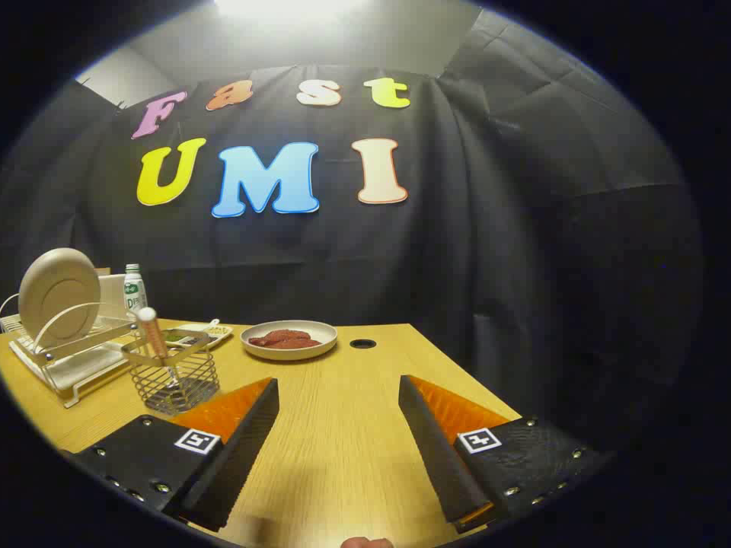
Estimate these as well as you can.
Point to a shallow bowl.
x=289, y=339

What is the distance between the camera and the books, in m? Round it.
This photo doesn't show any books.

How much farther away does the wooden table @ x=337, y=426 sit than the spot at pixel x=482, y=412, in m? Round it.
Approx. 0.12 m.

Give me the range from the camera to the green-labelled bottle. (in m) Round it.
Approx. 0.39 m.

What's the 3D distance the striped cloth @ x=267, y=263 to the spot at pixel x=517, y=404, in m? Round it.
This photo doesn't show any striped cloth.

